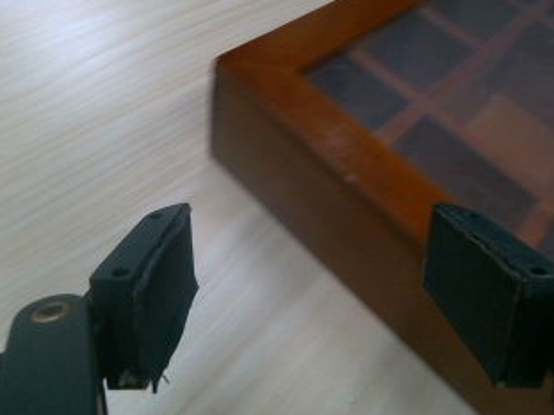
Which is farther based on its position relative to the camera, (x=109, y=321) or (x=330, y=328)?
(x=330, y=328)

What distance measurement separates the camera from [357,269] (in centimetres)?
16.1

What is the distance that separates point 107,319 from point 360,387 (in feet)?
0.396

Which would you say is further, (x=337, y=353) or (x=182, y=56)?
(x=182, y=56)

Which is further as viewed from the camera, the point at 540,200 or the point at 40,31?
the point at 40,31

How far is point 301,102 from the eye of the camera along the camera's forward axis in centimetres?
14.9

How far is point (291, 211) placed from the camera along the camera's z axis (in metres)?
0.172

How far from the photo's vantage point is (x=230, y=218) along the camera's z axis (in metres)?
0.184

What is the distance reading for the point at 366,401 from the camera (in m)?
0.153

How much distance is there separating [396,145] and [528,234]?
0.200ft

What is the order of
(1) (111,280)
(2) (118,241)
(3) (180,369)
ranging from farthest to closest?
1. (2) (118,241)
2. (3) (180,369)
3. (1) (111,280)

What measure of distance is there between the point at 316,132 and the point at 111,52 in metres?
0.147

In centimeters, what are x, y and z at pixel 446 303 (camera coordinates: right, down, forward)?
(3.9, 2.2, 9.0)

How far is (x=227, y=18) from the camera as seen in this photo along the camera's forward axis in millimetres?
251

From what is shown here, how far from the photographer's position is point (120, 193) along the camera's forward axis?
0.590 feet

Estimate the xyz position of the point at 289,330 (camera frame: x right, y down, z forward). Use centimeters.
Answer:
(0.5, 5.1, 16.2)

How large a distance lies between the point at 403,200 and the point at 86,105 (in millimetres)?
164

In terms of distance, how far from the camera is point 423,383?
0.525ft

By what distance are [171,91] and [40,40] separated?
81 millimetres

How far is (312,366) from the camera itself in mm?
157

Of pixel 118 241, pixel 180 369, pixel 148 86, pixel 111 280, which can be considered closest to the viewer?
pixel 111 280

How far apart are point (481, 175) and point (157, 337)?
14.4 centimetres

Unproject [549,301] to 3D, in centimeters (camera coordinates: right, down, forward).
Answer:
(4.7, 1.6, 6.7)
